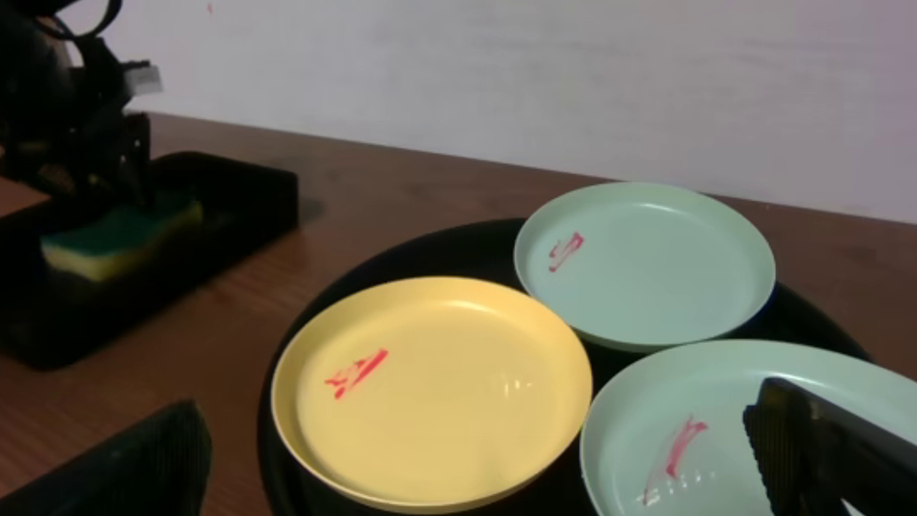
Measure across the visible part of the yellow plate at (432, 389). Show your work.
Real size ≈ 18.3 cm
Edges: (271, 395), (590, 395)
Size in the image = 590 - 271 = 319 px
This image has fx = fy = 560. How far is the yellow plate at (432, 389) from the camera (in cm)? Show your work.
Depth = focal length × real size / size in the image = 560 × 18.3 / 319 = 32.1 cm
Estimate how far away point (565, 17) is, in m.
0.553
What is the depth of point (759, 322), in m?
0.373
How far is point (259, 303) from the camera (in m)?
0.426
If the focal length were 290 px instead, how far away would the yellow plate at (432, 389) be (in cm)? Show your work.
Depth = focal length × real size / size in the image = 290 × 18.3 / 319 = 16.6 cm
